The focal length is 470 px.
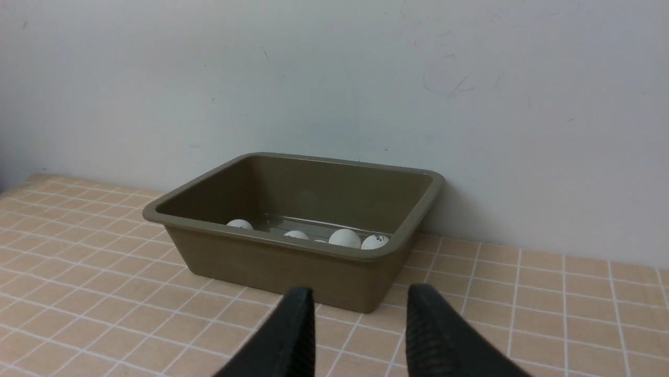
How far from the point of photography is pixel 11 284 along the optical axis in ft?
1.886

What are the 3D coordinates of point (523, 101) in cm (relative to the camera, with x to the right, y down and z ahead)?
(19.9, -10.6, 53.0)

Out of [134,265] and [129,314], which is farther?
[134,265]

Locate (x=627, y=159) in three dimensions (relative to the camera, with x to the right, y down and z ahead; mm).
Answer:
(302, -39, 510)

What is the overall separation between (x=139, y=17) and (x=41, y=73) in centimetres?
27.1

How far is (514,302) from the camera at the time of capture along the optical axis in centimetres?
49.5

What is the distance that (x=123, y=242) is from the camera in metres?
0.660

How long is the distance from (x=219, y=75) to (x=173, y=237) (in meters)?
0.268

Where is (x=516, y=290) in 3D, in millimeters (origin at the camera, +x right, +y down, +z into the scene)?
(185, 101, 513)

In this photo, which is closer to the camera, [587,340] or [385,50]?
[587,340]

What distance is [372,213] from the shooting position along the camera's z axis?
637mm

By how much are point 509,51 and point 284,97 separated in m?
0.298

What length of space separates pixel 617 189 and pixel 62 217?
773 millimetres

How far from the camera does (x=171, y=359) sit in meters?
0.441

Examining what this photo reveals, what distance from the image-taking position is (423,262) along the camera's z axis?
57.4 cm

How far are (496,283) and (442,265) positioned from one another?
0.065 meters

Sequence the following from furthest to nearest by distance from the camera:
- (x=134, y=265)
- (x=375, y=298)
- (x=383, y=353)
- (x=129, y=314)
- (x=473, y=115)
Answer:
1. (x=134, y=265)
2. (x=473, y=115)
3. (x=129, y=314)
4. (x=375, y=298)
5. (x=383, y=353)

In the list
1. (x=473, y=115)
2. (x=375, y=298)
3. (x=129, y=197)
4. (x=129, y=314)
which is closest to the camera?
(x=375, y=298)

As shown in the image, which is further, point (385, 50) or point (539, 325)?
point (385, 50)

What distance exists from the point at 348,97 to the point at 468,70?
0.155 m

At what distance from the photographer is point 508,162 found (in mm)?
563

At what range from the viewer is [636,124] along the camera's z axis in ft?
1.620

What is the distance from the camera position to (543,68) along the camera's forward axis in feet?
1.669
